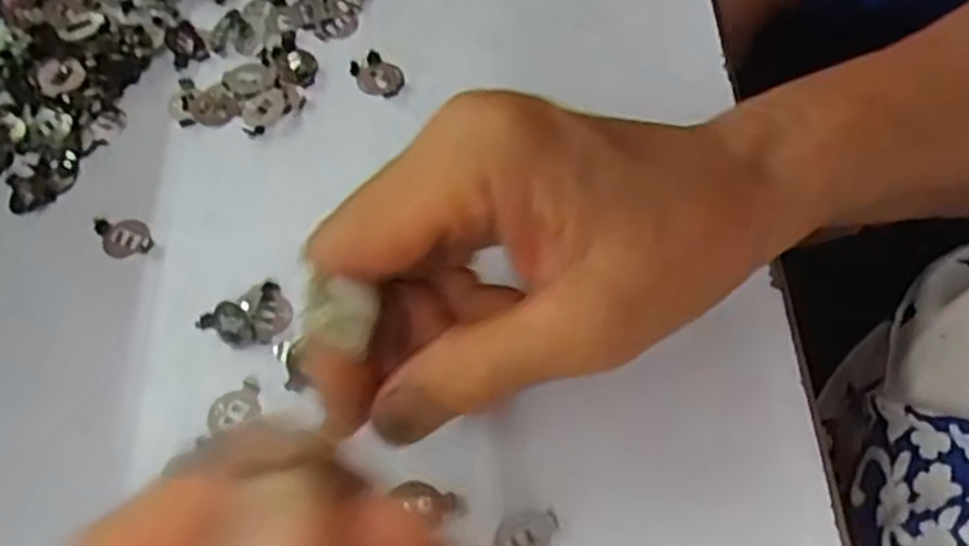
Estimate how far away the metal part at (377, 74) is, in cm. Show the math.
Edges: (352, 60), (397, 94)
Real size: about 2.2 cm
Size in pixels = sqrt((397 - 352)^2 + (94 - 60)^2) = 56 px
Focal length: about 850 px
Distance = focal length * real size / size in pixels = 850 * 2.2 / 56 = 33.4 cm
